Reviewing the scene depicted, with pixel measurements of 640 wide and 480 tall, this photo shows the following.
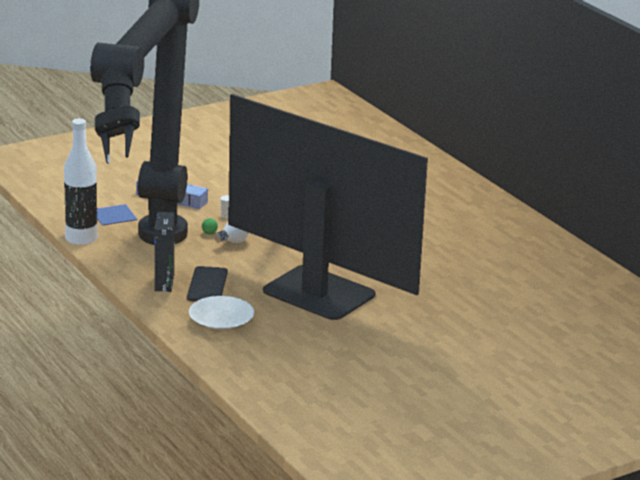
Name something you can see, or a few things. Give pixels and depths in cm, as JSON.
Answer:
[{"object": "plate", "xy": [221, 312], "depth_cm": 423.7}, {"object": "monitor", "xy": [326, 205], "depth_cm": 420.0}]

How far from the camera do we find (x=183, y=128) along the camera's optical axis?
514.5cm

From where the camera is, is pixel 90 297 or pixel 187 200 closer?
pixel 187 200

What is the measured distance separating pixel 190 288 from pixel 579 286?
2.949ft

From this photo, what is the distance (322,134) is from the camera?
13.651 ft

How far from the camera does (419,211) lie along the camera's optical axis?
407.1cm

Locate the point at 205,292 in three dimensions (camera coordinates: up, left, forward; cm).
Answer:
(-11.9, 25.9, 430.8)

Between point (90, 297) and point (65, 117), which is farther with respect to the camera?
point (65, 117)

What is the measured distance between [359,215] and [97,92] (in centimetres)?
336.5

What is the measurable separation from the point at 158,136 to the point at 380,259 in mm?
641

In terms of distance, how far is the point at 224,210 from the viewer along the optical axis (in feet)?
15.274

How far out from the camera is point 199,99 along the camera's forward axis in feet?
24.075

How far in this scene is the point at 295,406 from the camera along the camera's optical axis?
3904 mm

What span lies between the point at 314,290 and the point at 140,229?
49.4cm

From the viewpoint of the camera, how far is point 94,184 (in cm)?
447.0

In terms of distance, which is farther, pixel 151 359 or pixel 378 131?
pixel 151 359

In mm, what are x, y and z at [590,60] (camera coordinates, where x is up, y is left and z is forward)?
(419, -631, 4448)

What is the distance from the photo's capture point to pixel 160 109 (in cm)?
443.5
